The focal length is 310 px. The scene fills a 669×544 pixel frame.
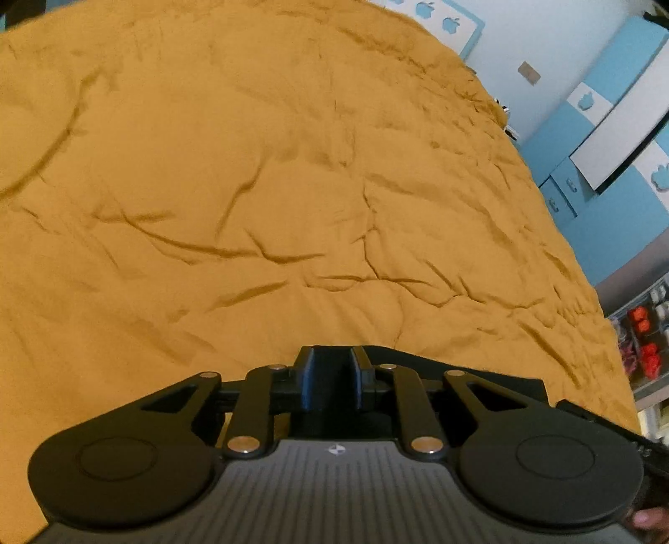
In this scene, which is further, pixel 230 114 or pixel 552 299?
pixel 552 299

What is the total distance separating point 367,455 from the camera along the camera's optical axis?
5.8 centimetres

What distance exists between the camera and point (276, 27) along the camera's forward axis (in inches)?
25.44

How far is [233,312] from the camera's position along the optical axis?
19.1 cm

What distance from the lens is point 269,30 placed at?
60.8 cm

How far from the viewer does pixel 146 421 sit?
6.1cm

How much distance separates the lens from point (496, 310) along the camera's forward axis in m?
0.310

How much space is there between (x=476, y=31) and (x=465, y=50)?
15.0 cm

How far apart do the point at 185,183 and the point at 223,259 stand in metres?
0.085

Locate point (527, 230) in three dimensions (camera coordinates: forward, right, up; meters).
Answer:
(0.479, 0.347, 0.086)

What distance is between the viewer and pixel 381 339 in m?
0.229

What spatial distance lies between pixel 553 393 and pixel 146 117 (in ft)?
1.744

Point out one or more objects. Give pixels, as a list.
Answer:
- pants [517,386]

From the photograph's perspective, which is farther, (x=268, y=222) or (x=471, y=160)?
(x=471, y=160)

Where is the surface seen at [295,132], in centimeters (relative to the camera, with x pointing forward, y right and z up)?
(34.3, -4.6, 17.4)

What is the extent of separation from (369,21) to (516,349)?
1256 millimetres

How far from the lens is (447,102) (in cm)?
81.6

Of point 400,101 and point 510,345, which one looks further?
point 400,101
